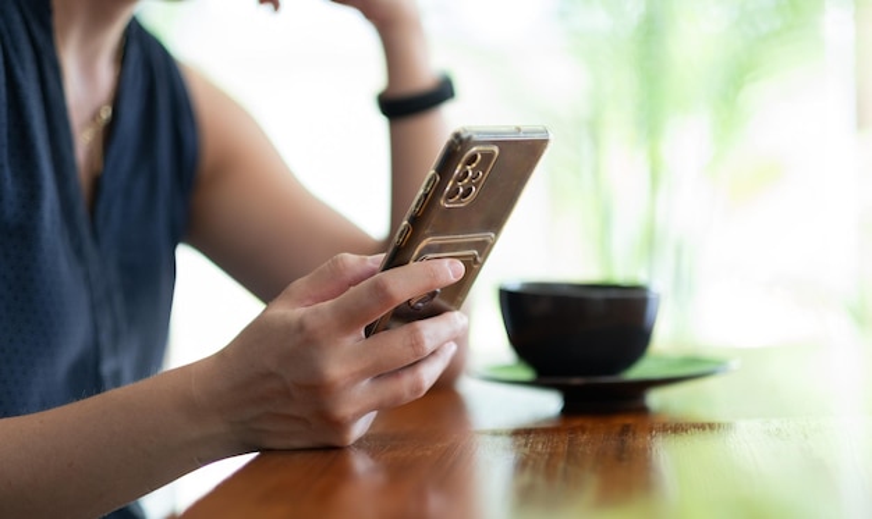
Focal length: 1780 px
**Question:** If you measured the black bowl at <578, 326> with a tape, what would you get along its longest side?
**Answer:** 0.091 metres

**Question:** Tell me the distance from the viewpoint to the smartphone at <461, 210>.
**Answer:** 0.929 metres

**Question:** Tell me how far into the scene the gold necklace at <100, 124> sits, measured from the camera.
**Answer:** 1.345 metres

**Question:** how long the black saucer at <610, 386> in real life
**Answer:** 0.159 metres

